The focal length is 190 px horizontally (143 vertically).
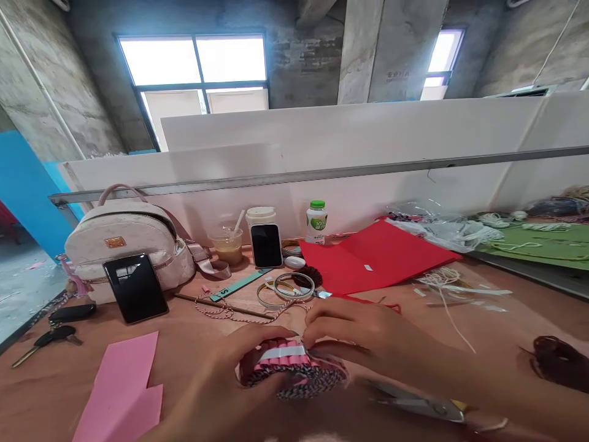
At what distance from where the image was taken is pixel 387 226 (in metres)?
0.674

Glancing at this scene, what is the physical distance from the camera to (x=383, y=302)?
1.411 feet

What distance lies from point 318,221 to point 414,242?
258mm

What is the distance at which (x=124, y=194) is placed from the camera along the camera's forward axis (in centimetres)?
42.0

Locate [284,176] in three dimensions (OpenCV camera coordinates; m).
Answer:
(-0.034, -0.164, 0.542)

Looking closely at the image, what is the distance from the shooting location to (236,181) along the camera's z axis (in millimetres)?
505

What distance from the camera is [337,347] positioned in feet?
0.698

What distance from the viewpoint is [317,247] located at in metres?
0.602

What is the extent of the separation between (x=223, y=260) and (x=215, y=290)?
0.353 feet

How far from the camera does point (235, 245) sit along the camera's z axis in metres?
0.505

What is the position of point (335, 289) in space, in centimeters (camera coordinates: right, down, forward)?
(8.1, 19.7, 45.2)

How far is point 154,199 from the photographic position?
1.661 feet

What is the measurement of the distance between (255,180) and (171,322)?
46.8 cm

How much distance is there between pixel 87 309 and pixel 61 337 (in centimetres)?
7.2

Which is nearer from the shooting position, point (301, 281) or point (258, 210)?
point (301, 281)

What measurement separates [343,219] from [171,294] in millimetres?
626

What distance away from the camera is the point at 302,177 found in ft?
1.805

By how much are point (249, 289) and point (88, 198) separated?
20.42 inches

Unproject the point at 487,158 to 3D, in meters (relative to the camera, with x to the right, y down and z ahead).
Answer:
(0.582, -0.257, 0.755)
